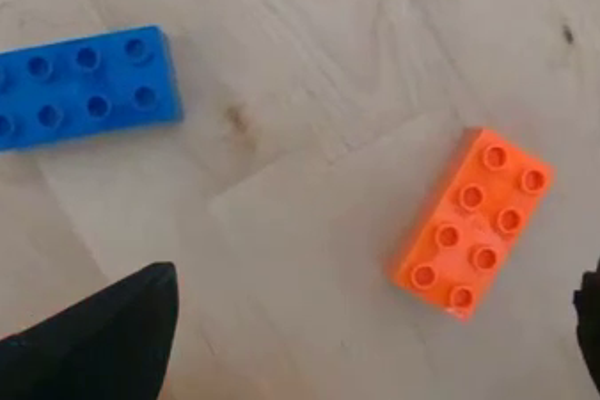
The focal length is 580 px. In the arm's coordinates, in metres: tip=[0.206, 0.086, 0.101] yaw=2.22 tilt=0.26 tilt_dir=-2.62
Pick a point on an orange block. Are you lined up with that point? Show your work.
Orange block: at (496, 184)
Going straight down, the gripper lands at: (335, 207)
Error right in the image ≈ 0.054 m
Error up in the image ≈ 0.010 m
Image right, in the arm's axes = (cos(yaw), sin(yaw)) = (cos(2.22), sin(2.22)) = (-0.605, 0.797)
Image up, in the arm's axes = (-sin(yaw), cos(yaw)) = (-0.797, -0.605)
Move = error right · image right + error up · image up = 0.054 · (-0.605, 0.797) + 0.010 · (-0.797, -0.605) = (-0.041, 0.037) m
Goal = tip + move = (0.206, 0.086) + (-0.041, 0.037) = (0.165, 0.123) m
Length of the move = √((-0.041)² + 0.037²) = 0.055 m
Lined up (within 0.02 m)? 0.055 ≥ 0.02, so no
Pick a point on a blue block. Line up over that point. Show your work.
Blue block: at (86, 86)
Going straight down, the gripper lands at: (335, 207)
Error right in the image ≈ -0.083 m
Error up in the image ≈ 0.043 m
Image right, in the arm's axes = (cos(yaw), sin(yaw)) = (cos(2.22), sin(2.22)) = (-0.605, 0.797)
Image up, in the arm's axes = (-sin(yaw), cos(yaw)) = (-0.797, -0.605)
Move = error right · image right + error up · image up = -0.083 · (-0.605, 0.797) + 0.043 · (-0.797, -0.605) = (0.016, -0.092) m
Goal = tip + move = (0.206, 0.086) + (0.016, -0.092) = (0.222, -0.006) m
Length of the move = √(0.016² + (-0.092)²) = 0.093 m
Lined up before the move (within 0.02 m)? 0.093 ≥ 0.02, so no
